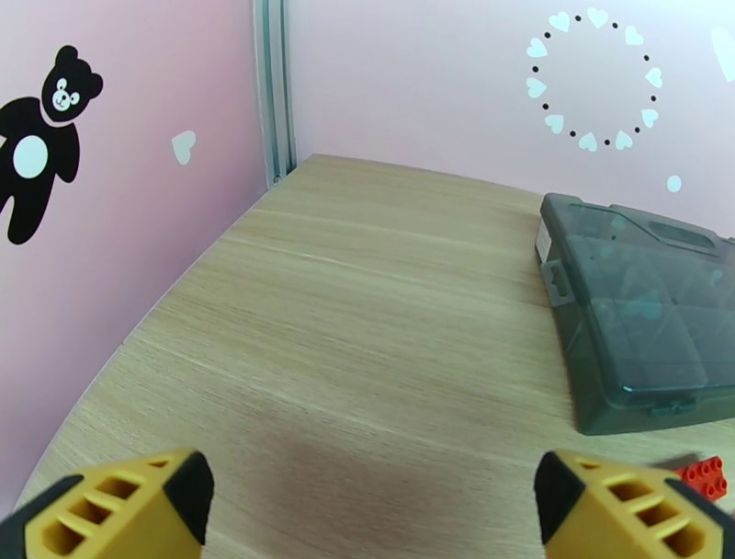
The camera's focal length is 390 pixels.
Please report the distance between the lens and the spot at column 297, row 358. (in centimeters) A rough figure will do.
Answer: 25cm
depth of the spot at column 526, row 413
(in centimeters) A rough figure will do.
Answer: 21cm
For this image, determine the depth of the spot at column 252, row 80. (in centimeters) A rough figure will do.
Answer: 40cm
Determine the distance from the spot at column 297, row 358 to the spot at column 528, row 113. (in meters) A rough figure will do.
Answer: 0.35m
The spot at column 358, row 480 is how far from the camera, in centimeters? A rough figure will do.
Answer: 18cm
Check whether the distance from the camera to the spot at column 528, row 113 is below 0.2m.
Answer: No
